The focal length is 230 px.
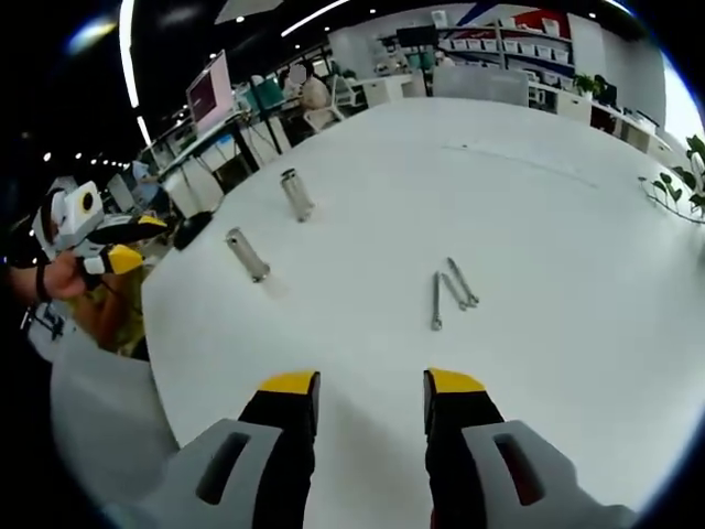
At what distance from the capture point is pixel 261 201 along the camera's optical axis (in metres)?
0.392

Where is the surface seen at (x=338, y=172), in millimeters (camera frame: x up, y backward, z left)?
(169, -382, 45)

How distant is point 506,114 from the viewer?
0.497m

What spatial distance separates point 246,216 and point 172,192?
5.676 feet

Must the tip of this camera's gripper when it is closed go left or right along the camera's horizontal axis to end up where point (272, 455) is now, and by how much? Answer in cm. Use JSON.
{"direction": "left", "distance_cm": 3.0}

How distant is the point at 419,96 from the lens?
9.713 ft

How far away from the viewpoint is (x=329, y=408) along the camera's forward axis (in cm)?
14.1

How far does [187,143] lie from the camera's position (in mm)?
2002

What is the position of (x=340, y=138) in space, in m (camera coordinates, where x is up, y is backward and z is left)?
(0.341, -0.540, 0.062)

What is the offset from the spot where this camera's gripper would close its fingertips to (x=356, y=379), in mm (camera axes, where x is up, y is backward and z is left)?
(-16, -26, 10)

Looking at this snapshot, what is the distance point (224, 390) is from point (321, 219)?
0.749 feet

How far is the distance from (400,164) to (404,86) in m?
3.646

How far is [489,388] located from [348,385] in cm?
9.7

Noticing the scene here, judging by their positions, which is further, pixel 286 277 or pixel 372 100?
pixel 372 100

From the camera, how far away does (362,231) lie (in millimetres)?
255

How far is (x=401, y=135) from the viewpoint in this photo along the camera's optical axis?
45.8 cm

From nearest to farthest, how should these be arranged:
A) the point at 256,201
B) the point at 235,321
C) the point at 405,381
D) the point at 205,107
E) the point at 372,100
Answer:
the point at 405,381 < the point at 235,321 < the point at 256,201 < the point at 205,107 < the point at 372,100

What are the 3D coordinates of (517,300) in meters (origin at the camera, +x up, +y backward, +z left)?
(-0.025, -0.157, -0.122)

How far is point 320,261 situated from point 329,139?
1.545ft

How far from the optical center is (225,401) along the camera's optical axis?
0.154m

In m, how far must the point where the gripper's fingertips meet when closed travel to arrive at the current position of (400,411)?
0.036

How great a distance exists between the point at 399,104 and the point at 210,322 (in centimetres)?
94.5

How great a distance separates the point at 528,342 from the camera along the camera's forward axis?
0.133m

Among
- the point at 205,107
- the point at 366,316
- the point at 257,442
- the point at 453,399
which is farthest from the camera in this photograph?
the point at 205,107

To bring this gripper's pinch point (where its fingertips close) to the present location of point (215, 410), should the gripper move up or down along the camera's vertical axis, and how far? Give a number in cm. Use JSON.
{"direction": "down", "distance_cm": 6.6}

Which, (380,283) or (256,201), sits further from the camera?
(256,201)

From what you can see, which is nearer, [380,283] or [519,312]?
[519,312]
